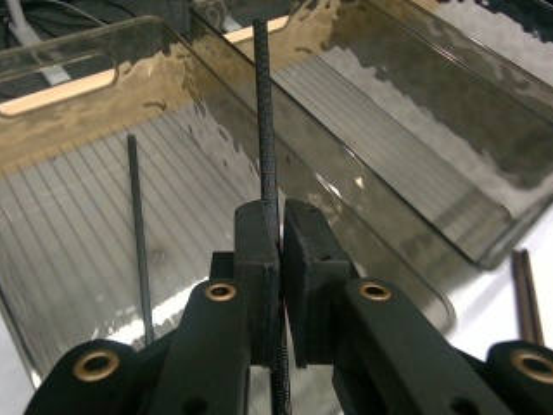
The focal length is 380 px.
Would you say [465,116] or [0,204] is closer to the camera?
[0,204]

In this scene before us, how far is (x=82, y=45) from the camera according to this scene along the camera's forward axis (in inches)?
8.98

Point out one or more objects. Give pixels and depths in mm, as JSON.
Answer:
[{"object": "bin floor", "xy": [49, 251], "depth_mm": 218}]

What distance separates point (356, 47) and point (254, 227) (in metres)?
0.332

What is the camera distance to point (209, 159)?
0.939 ft

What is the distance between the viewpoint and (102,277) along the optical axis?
21.7 centimetres

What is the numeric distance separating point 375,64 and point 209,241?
0.787ft

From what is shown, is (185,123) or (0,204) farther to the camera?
(185,123)

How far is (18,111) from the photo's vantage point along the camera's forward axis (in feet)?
0.765

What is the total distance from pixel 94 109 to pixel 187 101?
70 millimetres

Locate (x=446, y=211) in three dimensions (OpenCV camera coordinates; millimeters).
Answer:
(134, 3, 311)

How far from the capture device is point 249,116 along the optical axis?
22.3 centimetres

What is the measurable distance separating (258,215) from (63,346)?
163mm

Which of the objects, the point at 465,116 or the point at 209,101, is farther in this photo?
the point at 465,116

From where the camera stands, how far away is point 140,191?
0.256 meters

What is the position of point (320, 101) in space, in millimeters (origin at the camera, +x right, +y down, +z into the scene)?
(40, -100, 357)

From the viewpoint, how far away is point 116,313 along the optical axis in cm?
20.8

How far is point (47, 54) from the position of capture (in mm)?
217
